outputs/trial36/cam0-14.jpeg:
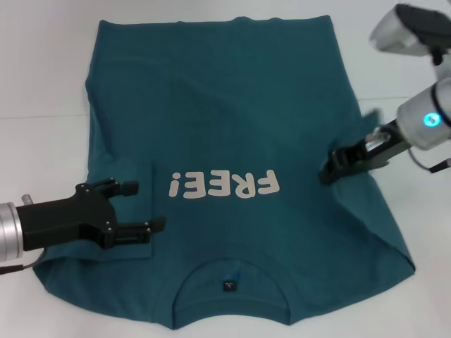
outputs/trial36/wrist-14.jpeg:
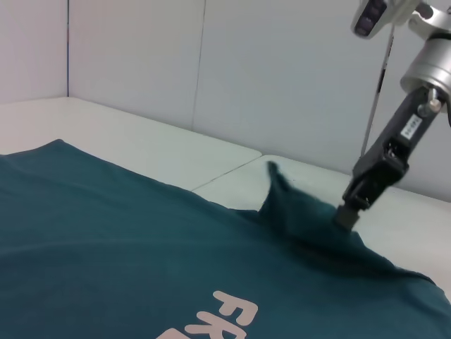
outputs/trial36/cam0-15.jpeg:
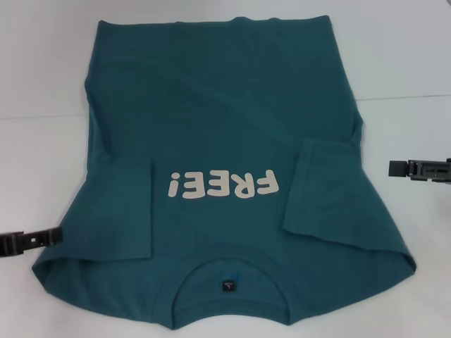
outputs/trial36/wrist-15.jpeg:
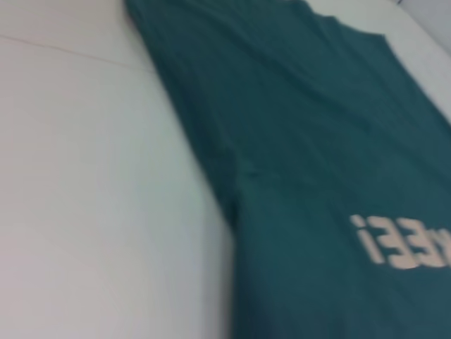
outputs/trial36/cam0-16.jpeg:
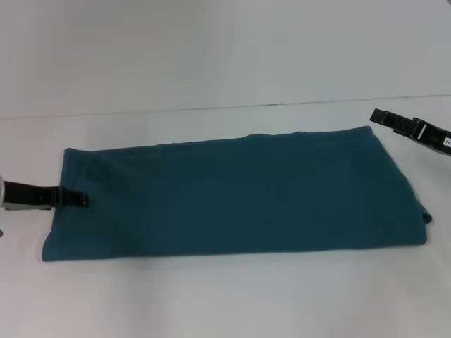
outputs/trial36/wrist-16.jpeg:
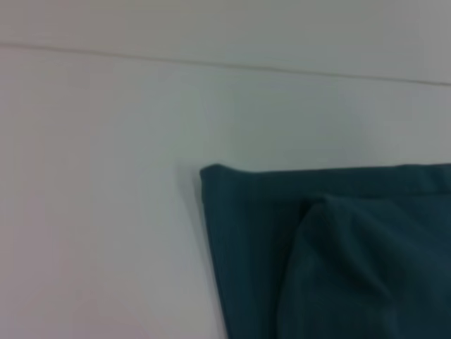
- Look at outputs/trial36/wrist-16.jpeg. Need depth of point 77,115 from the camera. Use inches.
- Approximately 10.2 inches.
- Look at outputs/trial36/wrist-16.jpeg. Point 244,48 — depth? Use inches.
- Approximately 13.4 inches.
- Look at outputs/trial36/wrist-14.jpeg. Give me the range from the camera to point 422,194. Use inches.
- Approximately 31.0 inches.
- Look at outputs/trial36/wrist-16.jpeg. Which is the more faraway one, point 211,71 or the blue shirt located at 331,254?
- Point 211,71.
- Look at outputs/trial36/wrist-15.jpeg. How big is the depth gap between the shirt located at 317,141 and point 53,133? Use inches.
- Approximately 6.2 inches.
